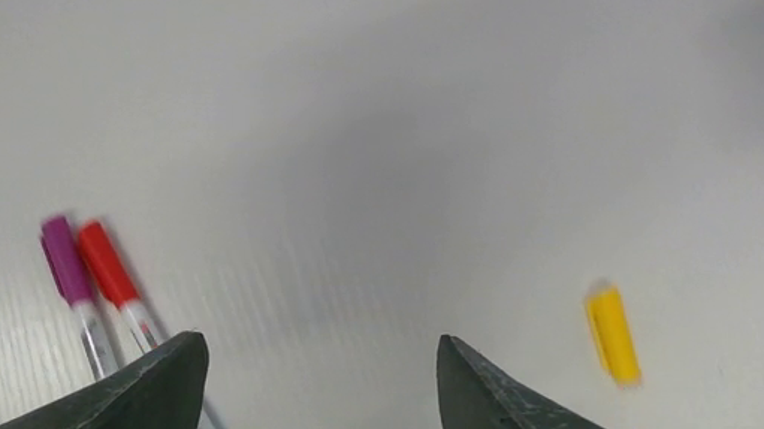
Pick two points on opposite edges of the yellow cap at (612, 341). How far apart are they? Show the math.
Actual span ≈ 4.3 cm
Endpoints: (599, 288), (624, 385)
Apparent span = sqrt((624 - 599)^2 + (385 - 288)^2) = 100 px
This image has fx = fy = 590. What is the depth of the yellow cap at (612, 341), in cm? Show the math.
Distance from the camera = focal length * actual span / apparent span = 590 * 4.3 / 100 = 25.4 cm
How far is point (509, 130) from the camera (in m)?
0.281
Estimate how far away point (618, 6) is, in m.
0.300
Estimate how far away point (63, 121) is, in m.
0.275
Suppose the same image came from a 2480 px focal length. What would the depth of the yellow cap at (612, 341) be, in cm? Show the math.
Distance from the camera = focal length * actual span / apparent span = 2480 * 4.3 / 100 = 106.6 cm
